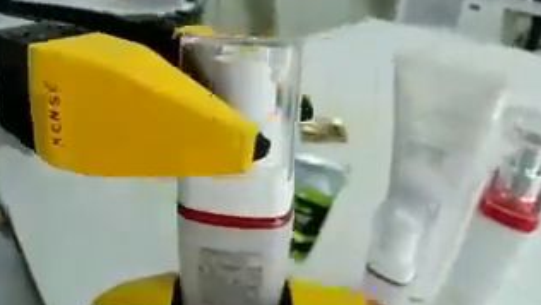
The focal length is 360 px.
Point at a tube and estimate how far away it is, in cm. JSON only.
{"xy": [233, 218], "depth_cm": 8.2}
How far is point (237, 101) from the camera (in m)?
0.07
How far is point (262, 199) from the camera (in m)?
0.08
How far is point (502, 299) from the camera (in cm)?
20.3
